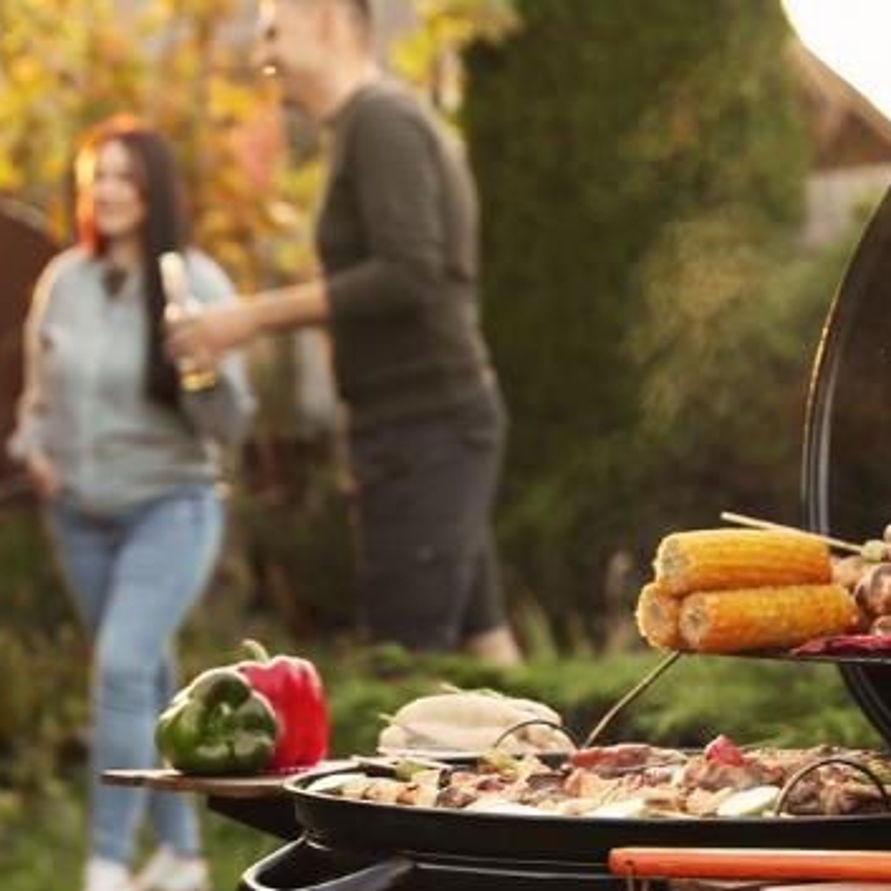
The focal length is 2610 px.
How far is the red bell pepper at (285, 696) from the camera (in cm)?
371.1
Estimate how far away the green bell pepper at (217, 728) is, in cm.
358.2
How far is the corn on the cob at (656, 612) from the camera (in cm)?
298.0
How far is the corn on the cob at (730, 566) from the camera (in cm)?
297.3
